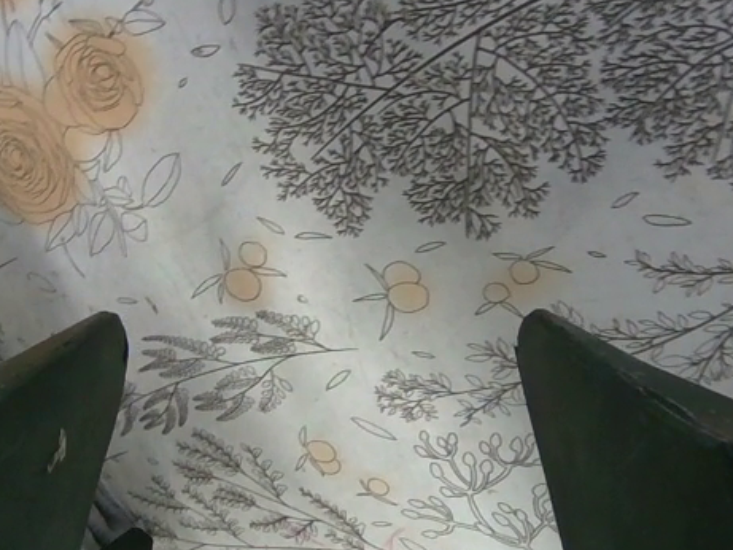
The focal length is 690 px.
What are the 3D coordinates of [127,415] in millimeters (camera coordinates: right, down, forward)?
(-83, 49, 236)

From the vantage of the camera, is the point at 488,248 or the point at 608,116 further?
the point at 488,248

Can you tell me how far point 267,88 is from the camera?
0.162 metres

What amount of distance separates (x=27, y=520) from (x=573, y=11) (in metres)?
0.132

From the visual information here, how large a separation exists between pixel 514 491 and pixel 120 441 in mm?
137

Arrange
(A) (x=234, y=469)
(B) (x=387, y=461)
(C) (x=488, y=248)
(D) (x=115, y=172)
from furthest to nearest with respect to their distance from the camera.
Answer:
1. (A) (x=234, y=469)
2. (B) (x=387, y=461)
3. (D) (x=115, y=172)
4. (C) (x=488, y=248)

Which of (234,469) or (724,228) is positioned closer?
(724,228)

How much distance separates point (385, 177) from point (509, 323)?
0.157ft

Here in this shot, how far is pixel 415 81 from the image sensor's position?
0.497 feet

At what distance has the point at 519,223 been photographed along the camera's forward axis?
16.1 cm

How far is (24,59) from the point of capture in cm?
17.8

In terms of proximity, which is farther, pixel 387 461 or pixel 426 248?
pixel 387 461

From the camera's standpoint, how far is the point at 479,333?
0.178 m

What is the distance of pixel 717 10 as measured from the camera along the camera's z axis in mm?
129

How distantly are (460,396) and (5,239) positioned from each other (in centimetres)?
14.9

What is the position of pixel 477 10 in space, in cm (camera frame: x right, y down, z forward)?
(2.3, -5.5, 14.1)

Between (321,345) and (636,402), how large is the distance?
0.361 feet

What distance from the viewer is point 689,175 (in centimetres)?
14.5

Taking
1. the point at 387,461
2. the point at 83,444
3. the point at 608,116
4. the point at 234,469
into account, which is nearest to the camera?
the point at 83,444

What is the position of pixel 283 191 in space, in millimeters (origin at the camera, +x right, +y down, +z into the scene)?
(-21, -21, 175)

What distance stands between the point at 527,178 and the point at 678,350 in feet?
0.178

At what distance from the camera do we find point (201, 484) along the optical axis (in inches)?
9.49

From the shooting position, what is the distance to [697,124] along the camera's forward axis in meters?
0.140
